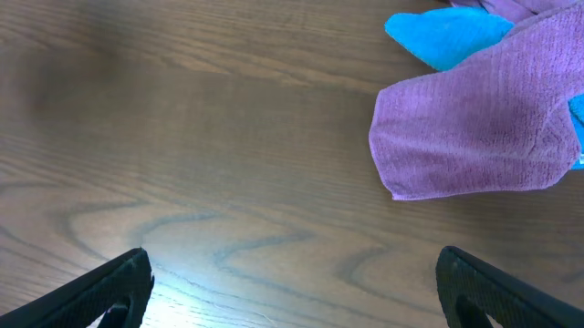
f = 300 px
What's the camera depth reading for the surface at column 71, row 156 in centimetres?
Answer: 36.7
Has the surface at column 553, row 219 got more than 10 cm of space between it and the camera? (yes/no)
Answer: yes
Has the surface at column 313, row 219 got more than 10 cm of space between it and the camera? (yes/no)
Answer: yes
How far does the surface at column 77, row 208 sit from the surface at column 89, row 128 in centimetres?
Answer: 10.2
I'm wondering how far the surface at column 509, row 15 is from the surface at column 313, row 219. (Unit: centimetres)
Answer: 32.3
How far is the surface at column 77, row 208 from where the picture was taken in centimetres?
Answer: 34.9
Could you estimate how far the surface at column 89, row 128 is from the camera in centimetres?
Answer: 37.6
